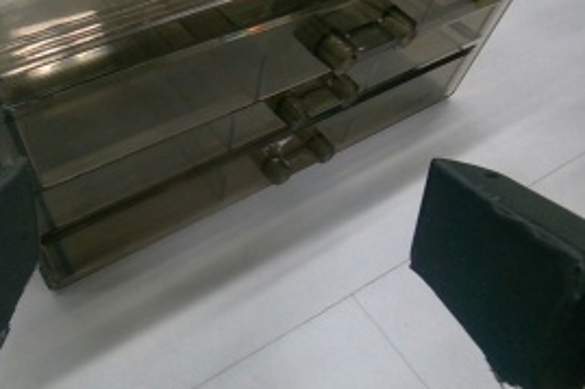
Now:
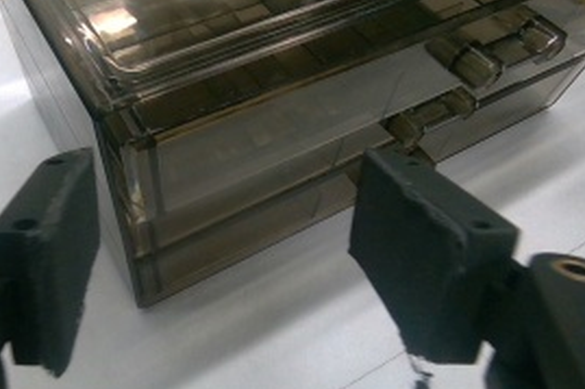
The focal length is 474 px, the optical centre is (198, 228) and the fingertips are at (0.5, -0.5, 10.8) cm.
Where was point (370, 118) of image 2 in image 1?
[245, 99]
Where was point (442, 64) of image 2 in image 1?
[307, 48]
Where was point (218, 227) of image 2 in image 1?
[119, 209]
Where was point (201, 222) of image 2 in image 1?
[97, 204]
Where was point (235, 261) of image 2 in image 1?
[148, 245]
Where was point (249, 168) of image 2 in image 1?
[131, 148]
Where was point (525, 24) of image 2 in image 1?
[383, 14]
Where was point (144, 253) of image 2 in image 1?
[43, 234]
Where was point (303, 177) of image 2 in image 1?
[199, 159]
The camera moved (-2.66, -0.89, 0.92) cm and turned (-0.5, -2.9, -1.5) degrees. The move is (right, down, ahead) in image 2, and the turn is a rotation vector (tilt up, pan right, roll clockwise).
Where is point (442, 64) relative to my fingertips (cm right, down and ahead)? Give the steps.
In image 1: (307, 48)
Lens distortion: small
Without the rotation = (307, 48) rotated by (0.5, 2.9, 1.5) degrees = (338, 44)
Parallax in x = 338 - 442 = -104 px
Pixels from centre = 338 - 198 = 140 px
Depth = (focal length * move right - pixels from centre * move ahead) / parallax = (474 * (-2.66) - 140 * 0.92) / (-104) = (-1260.84 - 128.8) / (-104) = -1389.64 / (-104) = 13.4 cm
Right of the camera = (x - centre x) * depth / focal length = (442 - 198) * 13.4 / 474 = 6.9 cm
Down from the camera = (y - centre y) * depth / focal length = (64 - 228) * 13.4 / 474 = -4.6 cm
From the fingertips = (right, down, depth) - fingertips = (6.9, -4.6, 13.4) - (0.5, -0.5, 10.8) = (6.4, -4.1, 2.6) cm
If I closed now, would that point be between the fingertips? no
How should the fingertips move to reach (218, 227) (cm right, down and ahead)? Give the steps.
In image 1: (119, 209)
Lens distortion: small
Without the rotation = (119, 209) rotated by (0.5, 2.9, 1.5) degrees = (144, 203)
Parallax in x = 144 - 218 = -74 px
Pixels from centre = 144 - 198 = -54 px
Depth = (focal length * move right - pixels from centre * move ahead) / parallax = (474 * (-2.66) - (-54) * 0.92) / (-74) = (-1260.84 - (-49.68)) / (-74) = -1211.16 / (-74) = 16.4 cm
Right of the camera = (x - centre x) * depth / focal length = (218 - 198) * 16.4 / 474 = 0.7 cm
Down from the camera = (y - centre y) * depth / focal length = (227 - 228) * 16.4 / 474 = 0.0 cm
From the fingertips = (right, down, depth) - fingertips = (0.7, 0.0, 16.4) - (0.5, -0.5, 10.8) = (0.2, 0.5, 5.6) cm
If I closed now, would that point be between the fingertips? no
